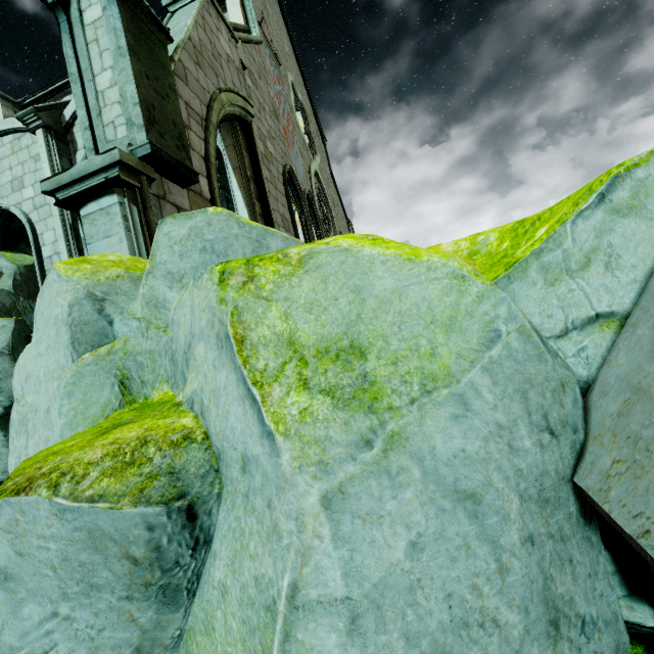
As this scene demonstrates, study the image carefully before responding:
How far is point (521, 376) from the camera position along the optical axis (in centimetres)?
121

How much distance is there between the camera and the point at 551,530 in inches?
47.6

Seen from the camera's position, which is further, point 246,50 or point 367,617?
point 246,50

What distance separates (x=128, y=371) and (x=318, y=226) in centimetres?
1276

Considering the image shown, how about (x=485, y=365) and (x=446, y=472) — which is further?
(x=485, y=365)

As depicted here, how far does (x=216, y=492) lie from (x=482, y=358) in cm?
123

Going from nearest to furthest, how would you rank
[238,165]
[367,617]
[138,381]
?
1. [367,617]
2. [138,381]
3. [238,165]

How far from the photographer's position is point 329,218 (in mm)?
17828

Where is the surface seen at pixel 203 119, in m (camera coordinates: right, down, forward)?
(-2.27, -3.84, 6.04)

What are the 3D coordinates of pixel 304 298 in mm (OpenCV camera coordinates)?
(-110, -135, 1566)

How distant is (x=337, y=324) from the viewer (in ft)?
4.83

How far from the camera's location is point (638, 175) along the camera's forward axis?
1.47 metres

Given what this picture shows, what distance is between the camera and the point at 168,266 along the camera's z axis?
10.4ft

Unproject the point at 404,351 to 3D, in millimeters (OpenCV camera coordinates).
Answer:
(307, 96, 1301)

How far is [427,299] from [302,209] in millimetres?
11981

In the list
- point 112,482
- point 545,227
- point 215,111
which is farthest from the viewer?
point 215,111

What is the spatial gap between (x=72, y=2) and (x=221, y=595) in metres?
6.67

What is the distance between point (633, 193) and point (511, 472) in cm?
136

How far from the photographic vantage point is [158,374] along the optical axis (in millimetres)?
2828

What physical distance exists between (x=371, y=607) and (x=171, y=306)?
2.81 m

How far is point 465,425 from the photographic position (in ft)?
3.77

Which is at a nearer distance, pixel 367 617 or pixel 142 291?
pixel 367 617

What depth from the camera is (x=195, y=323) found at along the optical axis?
189 cm
